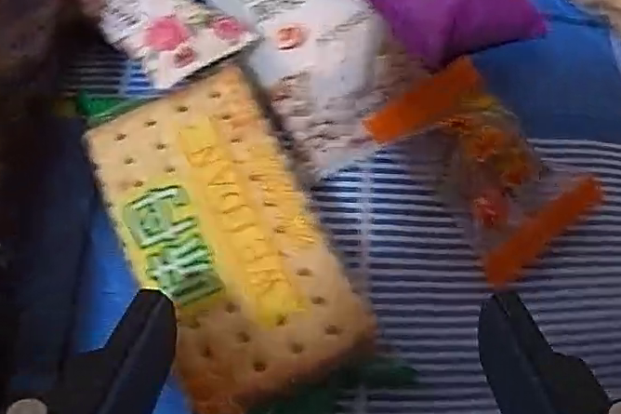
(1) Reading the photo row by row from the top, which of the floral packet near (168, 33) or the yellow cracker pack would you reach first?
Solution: the floral packet
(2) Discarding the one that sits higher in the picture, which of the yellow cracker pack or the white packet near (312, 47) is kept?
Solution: the yellow cracker pack
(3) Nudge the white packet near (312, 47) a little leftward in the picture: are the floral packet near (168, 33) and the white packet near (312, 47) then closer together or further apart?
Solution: closer together
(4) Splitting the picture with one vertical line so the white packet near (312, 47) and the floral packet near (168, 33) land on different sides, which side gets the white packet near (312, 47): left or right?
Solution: right
